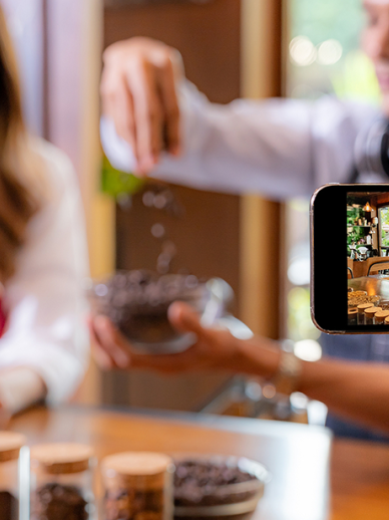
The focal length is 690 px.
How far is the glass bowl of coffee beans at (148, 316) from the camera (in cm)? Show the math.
Edges: (90, 298), (225, 312)
Actual size: about 21.7 cm
Apparent size = sqrt((225 - 90)^2 + (312 - 298)^2) = 136 px
Depth = focal length * actual size / apparent size = 690 * 21.7 / 136 = 110.1 cm
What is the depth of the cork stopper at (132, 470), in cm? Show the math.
Edges: (101, 466), (173, 466)
Actual size: about 7.1 cm
Apparent size = 173 - 101 = 72 px
Depth = focal length * actual size / apparent size = 690 * 7.1 / 72 = 68.0 cm
